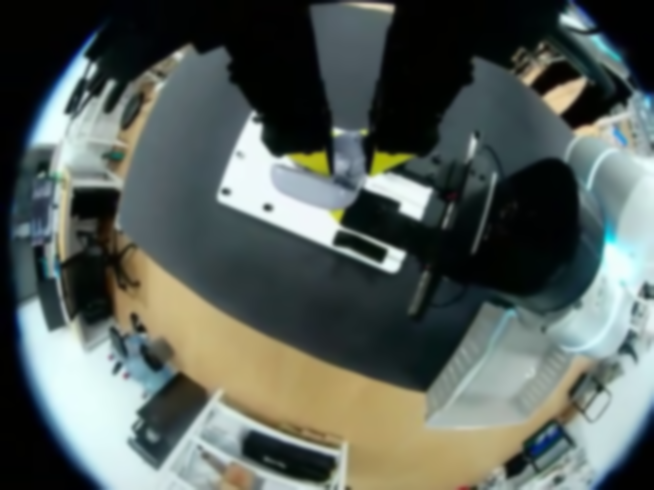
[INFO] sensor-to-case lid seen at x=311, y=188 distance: 0.102 metres
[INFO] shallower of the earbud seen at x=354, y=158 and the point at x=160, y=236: the earbud seen at x=354, y=158
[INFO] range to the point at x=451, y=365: 0.295 metres
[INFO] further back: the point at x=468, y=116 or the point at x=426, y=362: the point at x=426, y=362
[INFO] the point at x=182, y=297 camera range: 1.190 metres
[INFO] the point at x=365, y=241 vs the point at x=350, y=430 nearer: the point at x=365, y=241
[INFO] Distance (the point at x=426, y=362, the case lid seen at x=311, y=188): 0.346 metres
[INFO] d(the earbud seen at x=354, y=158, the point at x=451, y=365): 0.357 metres
